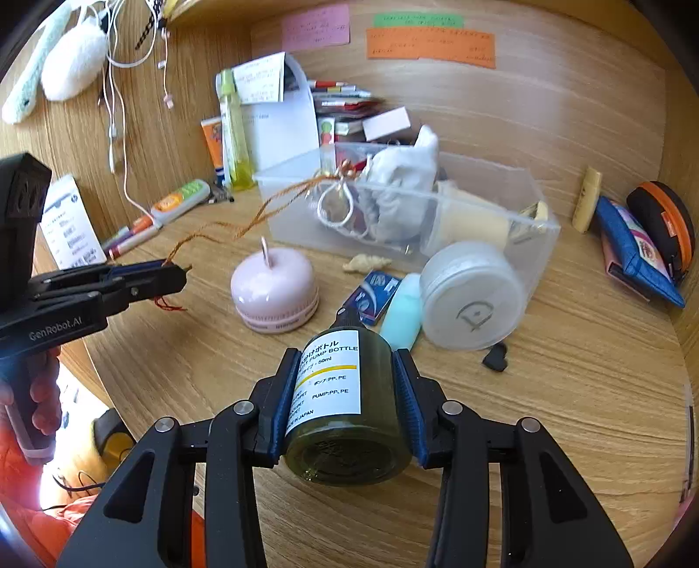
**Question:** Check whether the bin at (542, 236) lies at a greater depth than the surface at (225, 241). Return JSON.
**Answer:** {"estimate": false}

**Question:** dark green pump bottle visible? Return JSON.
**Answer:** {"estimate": true}

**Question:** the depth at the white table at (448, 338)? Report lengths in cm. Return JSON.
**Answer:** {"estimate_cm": null}

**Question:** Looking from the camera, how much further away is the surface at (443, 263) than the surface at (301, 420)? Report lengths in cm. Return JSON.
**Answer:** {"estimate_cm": 6.8}

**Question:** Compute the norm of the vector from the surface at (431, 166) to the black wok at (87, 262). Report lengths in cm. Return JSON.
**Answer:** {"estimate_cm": null}

